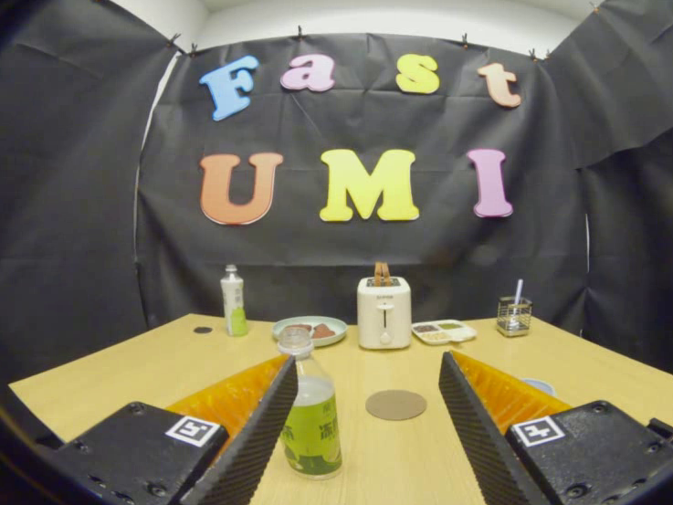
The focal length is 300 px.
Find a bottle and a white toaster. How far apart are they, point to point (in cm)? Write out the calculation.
Bottle: at (310, 435), depth: about 20.3 cm
White toaster: at (383, 300), depth: about 65.2 cm
Gap across the image: about 9.2 cm
Depth gap = 65.2 - 20.3 = 44.9 cm
Straight-line distance = sqrt(gap across the image^2 + depth gap^2) = sqrt(9.2^2 + 44.9^2) = 45.8 cm
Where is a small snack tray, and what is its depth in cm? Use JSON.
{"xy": [440, 332], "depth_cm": 71.6}
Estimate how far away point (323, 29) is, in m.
1.018
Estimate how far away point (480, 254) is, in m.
1.018
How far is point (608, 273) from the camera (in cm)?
88.4
